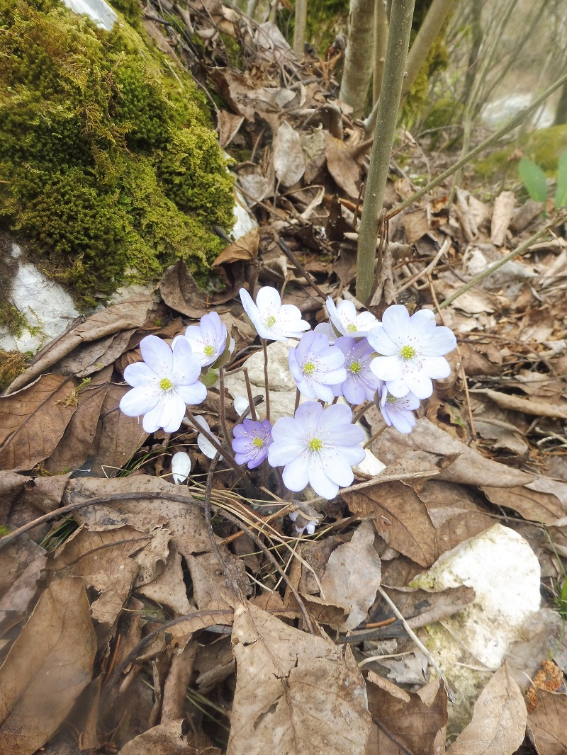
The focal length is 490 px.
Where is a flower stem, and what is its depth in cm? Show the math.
Pixel: (266, 377)
Edge pixels: (264, 338), (268, 421)
Span in pixels = √((268 - 264)² + (421 - 338)²) = 83 px
Real span ≈ 2.6 cm
Depth = focal length × real span / span in pixels = 490 × 2.6 / 83 = 15.3 cm
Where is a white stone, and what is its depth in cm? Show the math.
Pixel: (483, 616)
Edge pixels: (450, 728), (504, 527)
Span in pixels = √((504 - 450)² + (728 - 527)²) = 208 px
Real span ≈ 6.9 cm
Depth = focal length × real span / span in pixels = 490 × 6.9 / 208 = 16.3 cm
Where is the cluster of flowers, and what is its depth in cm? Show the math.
Pixel: (315, 375)
Edge pixels: (125, 395), (449, 372)
Span in pixels = √((449 - 125)² + (395 - 372)²) = 325 px
Real span ≈ 9.4 cm
Depth = focal length × real span / span in pixels = 490 × 9.4 / 325 = 14.2 cm
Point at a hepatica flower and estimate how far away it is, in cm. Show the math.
Pixel: (162, 384)
Edge pixels: (148, 432), (181, 339)
Span in pixels = √((181 - 148)² + (432 - 339)²) = 99 px
Real span ≈ 2.8 cm
Depth = focal length × real span / span in pixels = 490 × 2.8 / 99 = 13.9 cm
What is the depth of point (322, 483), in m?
0.139
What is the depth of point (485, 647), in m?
0.157
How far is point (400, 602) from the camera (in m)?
0.160
